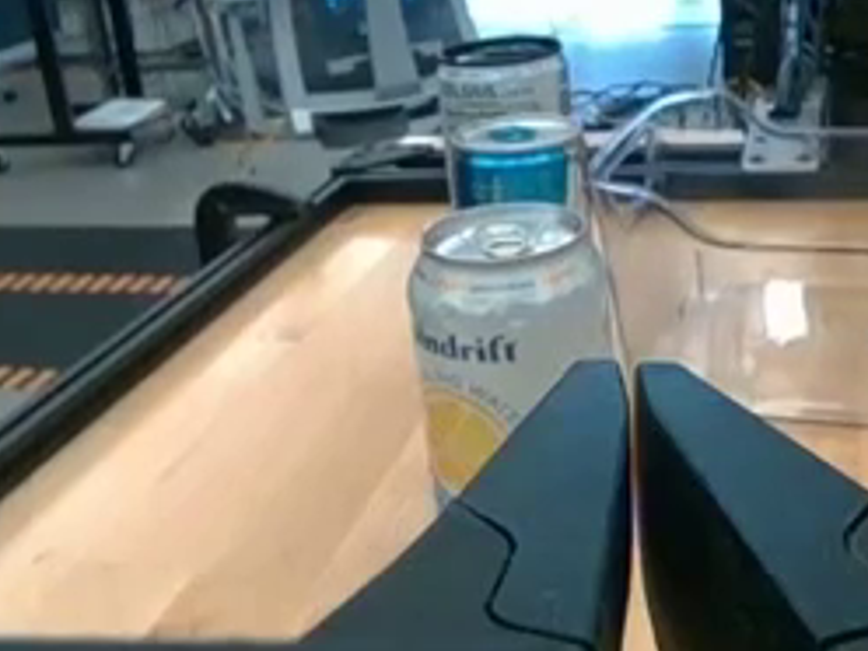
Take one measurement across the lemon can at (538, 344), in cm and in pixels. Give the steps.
True span ≈ 6.2 cm
Opposite edges: (417, 360), (611, 335)
Span in the image = √((611 - 417)² + (360 - 335)²) = 196 px
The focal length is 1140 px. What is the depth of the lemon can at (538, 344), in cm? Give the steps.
Depth = focal length · true span / span in the image = 1140 · 6.2 / 196 = 36.1 cm
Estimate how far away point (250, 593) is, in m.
0.397
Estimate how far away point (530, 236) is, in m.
0.364
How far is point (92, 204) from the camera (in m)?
3.088
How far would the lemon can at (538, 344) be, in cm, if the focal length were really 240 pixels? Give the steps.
Depth = focal length · true span / span in the image = 240 · 6.2 / 196 = 7.6 cm
